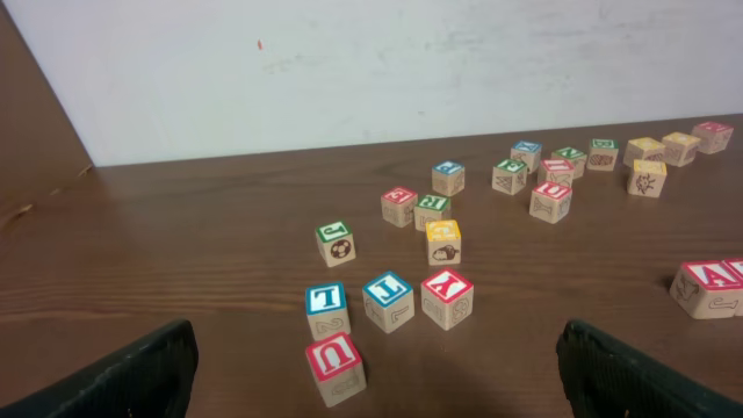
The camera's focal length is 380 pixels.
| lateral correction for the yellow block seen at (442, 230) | right |
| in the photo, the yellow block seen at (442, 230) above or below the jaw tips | above |
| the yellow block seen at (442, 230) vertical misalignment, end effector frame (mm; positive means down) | 101 |
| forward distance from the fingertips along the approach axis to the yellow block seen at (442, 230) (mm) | 238 |
